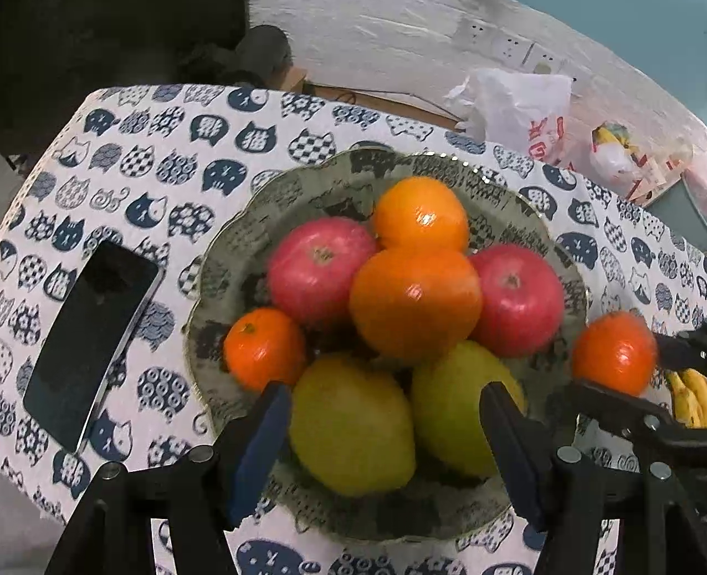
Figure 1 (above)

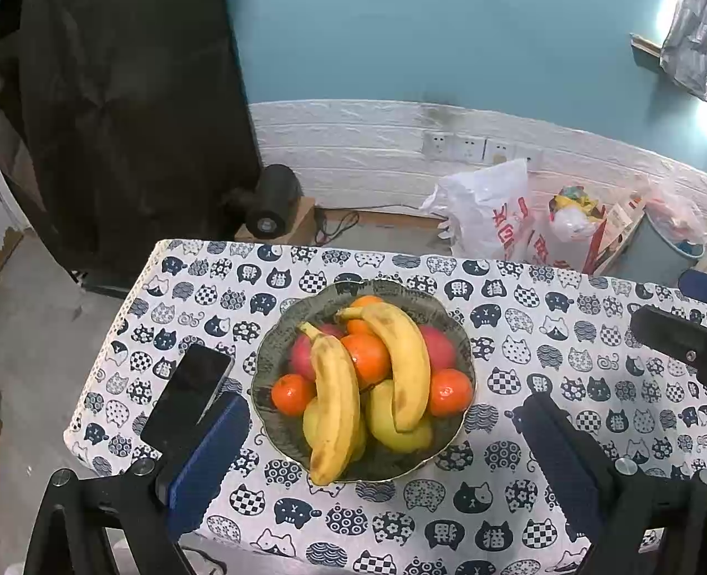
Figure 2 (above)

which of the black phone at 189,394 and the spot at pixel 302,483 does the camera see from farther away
The black phone at 189,394 sits farther back.

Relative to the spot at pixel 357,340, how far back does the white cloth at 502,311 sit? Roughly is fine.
0.08 m farther.

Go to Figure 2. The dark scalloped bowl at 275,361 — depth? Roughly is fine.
It's about 0.39 m away.

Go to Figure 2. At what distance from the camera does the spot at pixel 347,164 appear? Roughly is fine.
I'd estimate 0.97 m.

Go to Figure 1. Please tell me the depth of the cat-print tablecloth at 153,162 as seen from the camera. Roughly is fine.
The camera is 0.26 m from the cat-print tablecloth at 153,162.

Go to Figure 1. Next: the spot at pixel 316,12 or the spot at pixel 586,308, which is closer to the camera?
Closer: the spot at pixel 586,308

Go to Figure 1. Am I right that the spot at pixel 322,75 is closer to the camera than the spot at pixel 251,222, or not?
no

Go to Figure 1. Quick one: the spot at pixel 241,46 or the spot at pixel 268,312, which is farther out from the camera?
I think the spot at pixel 241,46.

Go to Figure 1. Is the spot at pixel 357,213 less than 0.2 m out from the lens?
no

